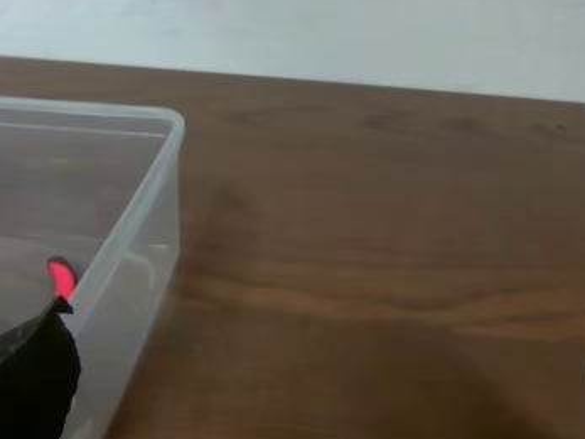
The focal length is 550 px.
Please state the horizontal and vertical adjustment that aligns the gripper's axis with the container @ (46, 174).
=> 0.178 meters left, 0.078 meters down.
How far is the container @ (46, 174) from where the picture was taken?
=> About 0.337 meters.
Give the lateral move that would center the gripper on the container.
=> 0.178 meters left.
